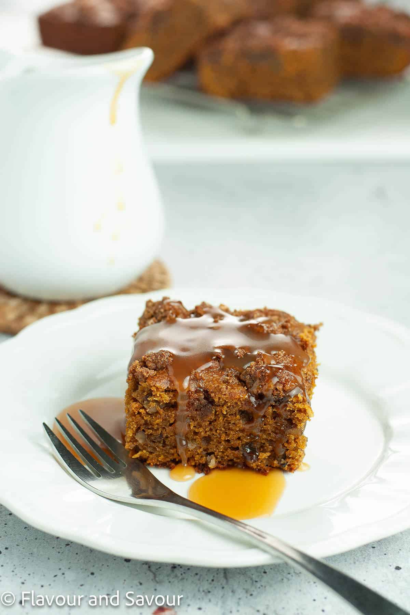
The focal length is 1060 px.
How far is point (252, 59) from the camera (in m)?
0.594
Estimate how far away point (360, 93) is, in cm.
67.4
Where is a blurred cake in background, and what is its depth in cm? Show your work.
Location: (272, 61)
Edge pixels: (198, 67), (337, 53)
Span in the image = sqrt((337 - 198)^2 + (67 - 53)^2) = 140 px
Real span: about 8.0 cm
Distance from the camera = focal length * real span / span in the image = 1060 * 8.0 / 140 = 60.6 cm
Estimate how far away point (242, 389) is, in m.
0.328
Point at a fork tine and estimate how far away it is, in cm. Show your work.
Location: (82, 451)
Edge pixels: (54, 419), (103, 475)
Span in the image = sqrt((103 - 54)^2 + (475 - 419)^2) = 74 px
Real span: about 2.3 cm
Distance from the camera = focal length * real span / span in the image = 1060 * 2.3 / 74 = 32.9 cm
